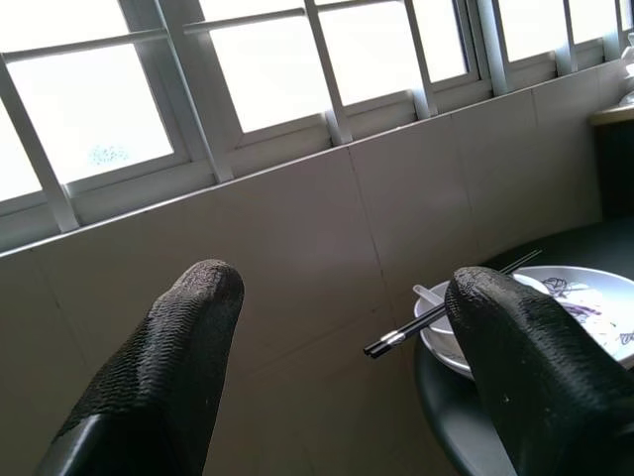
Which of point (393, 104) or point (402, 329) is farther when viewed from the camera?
point (393, 104)

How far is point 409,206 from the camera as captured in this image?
0.603 meters

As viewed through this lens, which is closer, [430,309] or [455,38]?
[430,309]

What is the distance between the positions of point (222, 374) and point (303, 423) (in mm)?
523

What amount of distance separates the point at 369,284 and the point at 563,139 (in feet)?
1.664

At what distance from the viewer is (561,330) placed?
0.219 feet

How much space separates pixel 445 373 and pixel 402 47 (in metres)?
0.529

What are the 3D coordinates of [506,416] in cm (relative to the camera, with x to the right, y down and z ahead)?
(3.6, 3.4, 7.6)

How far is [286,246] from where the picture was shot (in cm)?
51.8

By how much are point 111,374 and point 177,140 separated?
0.522 meters

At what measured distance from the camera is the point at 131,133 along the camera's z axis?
20.30 inches

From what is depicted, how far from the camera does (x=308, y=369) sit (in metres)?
0.551

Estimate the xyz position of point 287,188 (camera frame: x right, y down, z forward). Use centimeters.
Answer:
(-4.2, -6.4, 51.2)

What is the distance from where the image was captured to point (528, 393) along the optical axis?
0.223 feet

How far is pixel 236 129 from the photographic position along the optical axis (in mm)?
567

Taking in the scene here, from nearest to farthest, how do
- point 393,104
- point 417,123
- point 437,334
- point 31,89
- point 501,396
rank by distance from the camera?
point 501,396
point 437,334
point 31,89
point 417,123
point 393,104

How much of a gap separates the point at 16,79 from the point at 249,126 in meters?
0.277

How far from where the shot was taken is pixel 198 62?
1.752 ft

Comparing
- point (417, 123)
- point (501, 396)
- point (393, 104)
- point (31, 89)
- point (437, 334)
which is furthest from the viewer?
point (393, 104)

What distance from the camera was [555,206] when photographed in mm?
775

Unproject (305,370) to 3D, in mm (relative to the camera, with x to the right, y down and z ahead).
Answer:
(-21, 181, 549)

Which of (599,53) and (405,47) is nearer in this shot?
(405,47)

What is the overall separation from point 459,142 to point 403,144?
0.368 ft
